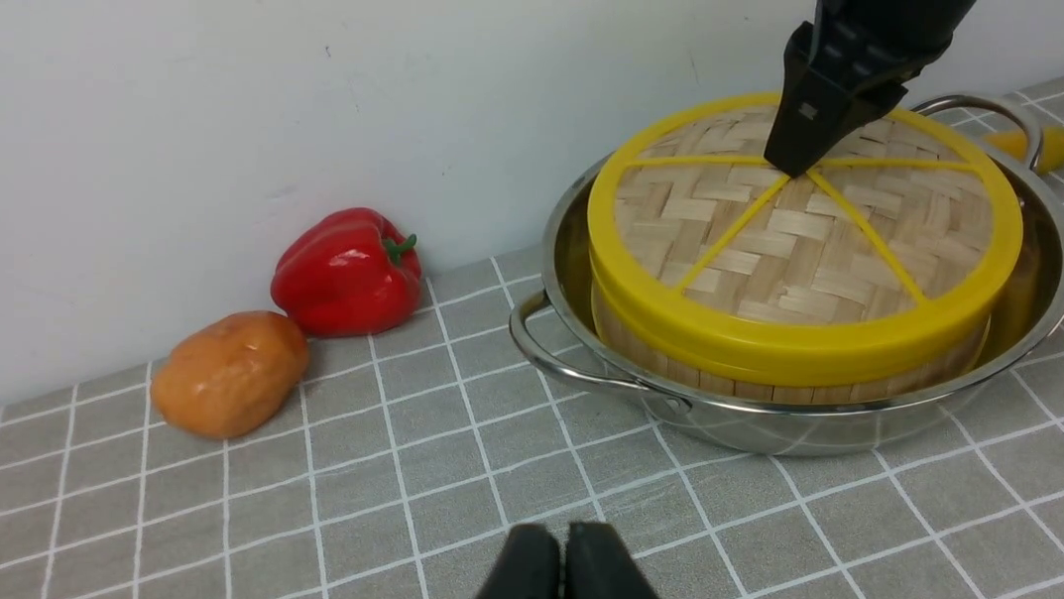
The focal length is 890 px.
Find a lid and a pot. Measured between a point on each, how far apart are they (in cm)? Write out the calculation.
Lid: at (808, 281), depth ≈ 41.9 cm
Pot: at (747, 424), depth ≈ 42.2 cm
Difference across the image ≈ 7.3 cm
Depth difference = 42.2 − 41.9 = 0.3 cm
Distance = √(difference across the image² + depth difference²) = √(7.3² + 0.3²) = 7.3 cm
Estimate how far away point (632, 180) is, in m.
0.485
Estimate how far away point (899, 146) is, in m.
0.473
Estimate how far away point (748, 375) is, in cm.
41.9
